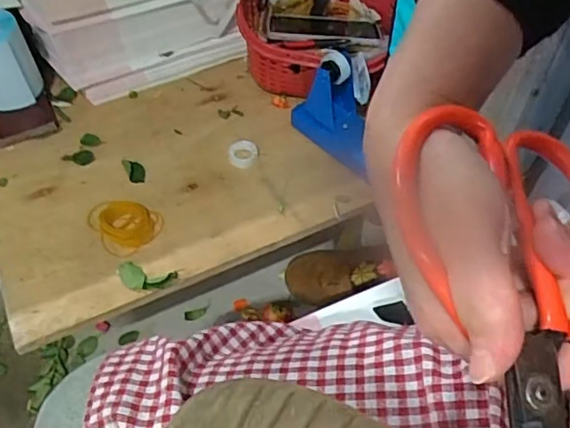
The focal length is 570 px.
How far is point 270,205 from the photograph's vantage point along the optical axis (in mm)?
715

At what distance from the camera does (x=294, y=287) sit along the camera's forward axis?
3.068 ft

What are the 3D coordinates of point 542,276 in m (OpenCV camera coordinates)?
(0.101, 0.025, 0.225)

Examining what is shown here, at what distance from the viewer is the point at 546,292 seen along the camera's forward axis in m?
0.224

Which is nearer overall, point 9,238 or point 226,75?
point 9,238

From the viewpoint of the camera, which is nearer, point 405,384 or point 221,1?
point 405,384

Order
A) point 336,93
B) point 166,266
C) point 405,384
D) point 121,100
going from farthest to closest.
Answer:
point 121,100, point 336,93, point 166,266, point 405,384

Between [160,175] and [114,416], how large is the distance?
1.426ft

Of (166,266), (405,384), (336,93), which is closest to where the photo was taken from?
(405,384)

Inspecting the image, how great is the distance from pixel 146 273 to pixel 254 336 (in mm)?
255

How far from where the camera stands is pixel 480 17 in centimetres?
25.4

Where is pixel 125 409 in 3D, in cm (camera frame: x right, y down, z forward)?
(-9.8, 12.0, 34.9)

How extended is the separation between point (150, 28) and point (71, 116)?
165mm

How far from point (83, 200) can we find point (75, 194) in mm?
12

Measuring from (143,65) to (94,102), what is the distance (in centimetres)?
8.8

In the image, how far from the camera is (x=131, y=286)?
0.633 meters

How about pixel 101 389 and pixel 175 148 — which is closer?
pixel 101 389

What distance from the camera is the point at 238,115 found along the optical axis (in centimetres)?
79.8

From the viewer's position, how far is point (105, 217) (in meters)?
0.686

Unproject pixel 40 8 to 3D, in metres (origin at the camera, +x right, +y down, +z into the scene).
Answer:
(-0.315, -0.264, 0.734)

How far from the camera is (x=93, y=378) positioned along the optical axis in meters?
0.384

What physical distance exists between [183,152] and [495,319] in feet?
2.043

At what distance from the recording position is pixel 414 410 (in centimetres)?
32.7
